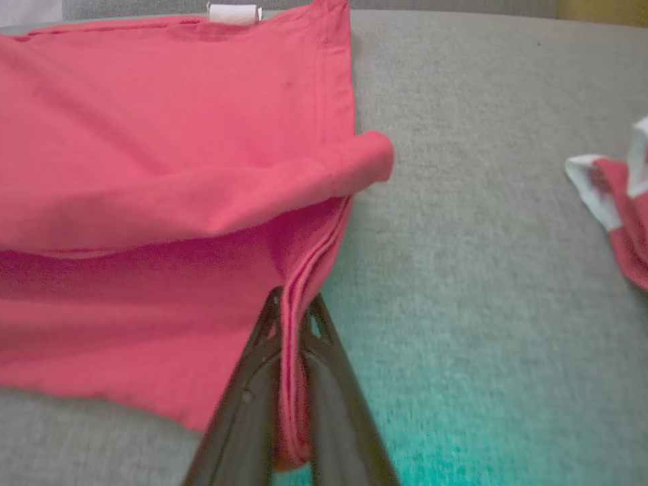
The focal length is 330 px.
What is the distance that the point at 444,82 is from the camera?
0.172 meters

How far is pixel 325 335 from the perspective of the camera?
3.22 inches

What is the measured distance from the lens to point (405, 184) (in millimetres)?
132

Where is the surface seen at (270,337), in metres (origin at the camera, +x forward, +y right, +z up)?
(0.082, -0.014, -0.024)

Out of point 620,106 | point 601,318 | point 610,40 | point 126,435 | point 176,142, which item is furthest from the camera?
point 610,40

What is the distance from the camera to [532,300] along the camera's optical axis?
111 mm

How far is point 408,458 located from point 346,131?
11.4cm

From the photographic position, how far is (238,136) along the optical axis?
0.137 m

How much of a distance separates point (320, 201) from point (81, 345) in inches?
3.31

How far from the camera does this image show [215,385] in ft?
0.281

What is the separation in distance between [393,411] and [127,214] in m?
0.093

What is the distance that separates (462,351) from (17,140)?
0.634 ft

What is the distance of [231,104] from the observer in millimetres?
151

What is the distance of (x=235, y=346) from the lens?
92 mm

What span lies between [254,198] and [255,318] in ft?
0.116

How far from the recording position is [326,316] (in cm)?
8.6

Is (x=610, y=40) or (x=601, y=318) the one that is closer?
(x=601, y=318)

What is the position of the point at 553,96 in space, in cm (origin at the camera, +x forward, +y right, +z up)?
(17.2, 10.9, 6.9)

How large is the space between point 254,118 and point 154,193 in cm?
6.8

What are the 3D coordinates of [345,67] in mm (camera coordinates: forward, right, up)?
(165, 10, 83)

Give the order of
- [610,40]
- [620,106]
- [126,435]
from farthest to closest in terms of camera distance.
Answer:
1. [610,40]
2. [620,106]
3. [126,435]

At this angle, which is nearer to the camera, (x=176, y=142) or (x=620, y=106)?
(x=176, y=142)
